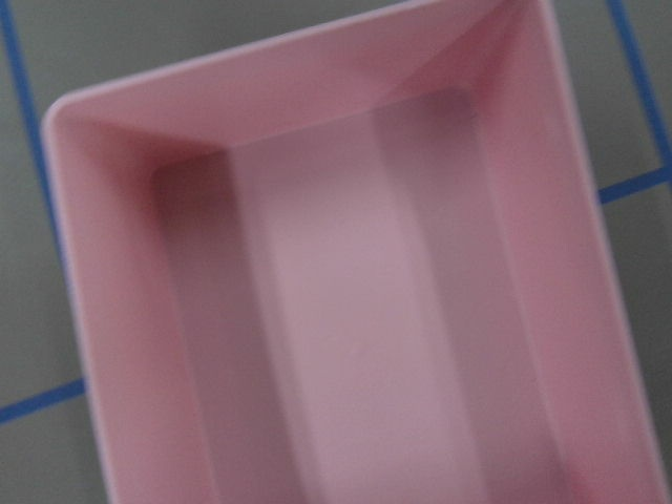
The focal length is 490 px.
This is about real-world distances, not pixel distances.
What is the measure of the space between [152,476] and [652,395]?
317 millimetres

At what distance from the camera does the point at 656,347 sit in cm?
32.8

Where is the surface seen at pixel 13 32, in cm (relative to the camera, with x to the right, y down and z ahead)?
(-22.6, -15.6, 33.8)

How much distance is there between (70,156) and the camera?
0.797ft

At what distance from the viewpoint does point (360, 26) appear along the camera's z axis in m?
0.234

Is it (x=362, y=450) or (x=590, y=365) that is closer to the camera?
(x=590, y=365)

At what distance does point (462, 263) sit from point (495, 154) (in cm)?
7.4

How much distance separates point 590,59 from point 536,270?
156 millimetres

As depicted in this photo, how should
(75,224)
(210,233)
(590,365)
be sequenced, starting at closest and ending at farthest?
(75,224), (590,365), (210,233)

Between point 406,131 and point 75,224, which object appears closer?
point 75,224

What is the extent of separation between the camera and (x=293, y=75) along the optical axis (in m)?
0.263

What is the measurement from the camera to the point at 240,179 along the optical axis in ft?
1.101

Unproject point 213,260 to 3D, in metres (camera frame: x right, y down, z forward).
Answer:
(-0.084, 0.004, 0.333)

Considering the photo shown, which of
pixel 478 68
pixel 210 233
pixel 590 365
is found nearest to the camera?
pixel 590 365

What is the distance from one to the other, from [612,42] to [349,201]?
0.213 m

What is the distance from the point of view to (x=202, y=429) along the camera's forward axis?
12.81 inches

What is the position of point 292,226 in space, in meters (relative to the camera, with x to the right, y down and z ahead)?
(-0.030, -0.020, 0.333)

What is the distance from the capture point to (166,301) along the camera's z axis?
32.1cm

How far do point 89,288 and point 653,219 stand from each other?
35.0 centimetres

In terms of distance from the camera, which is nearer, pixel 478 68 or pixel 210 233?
pixel 478 68

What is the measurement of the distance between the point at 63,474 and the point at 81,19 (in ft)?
1.024

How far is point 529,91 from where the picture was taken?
0.888 feet

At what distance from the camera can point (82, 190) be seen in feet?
0.814
